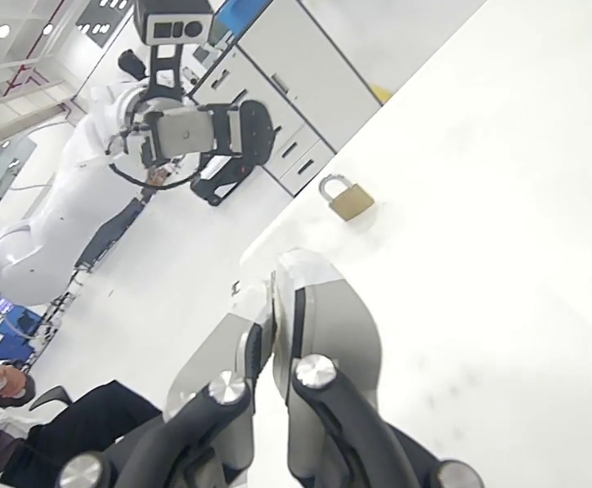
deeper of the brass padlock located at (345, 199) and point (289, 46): point (289, 46)
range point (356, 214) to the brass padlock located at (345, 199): 24 millimetres
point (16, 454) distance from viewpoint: 1133 millimetres
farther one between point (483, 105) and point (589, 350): point (483, 105)
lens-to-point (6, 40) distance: 5177 millimetres
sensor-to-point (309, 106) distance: 2447 millimetres
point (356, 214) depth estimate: 489 millimetres
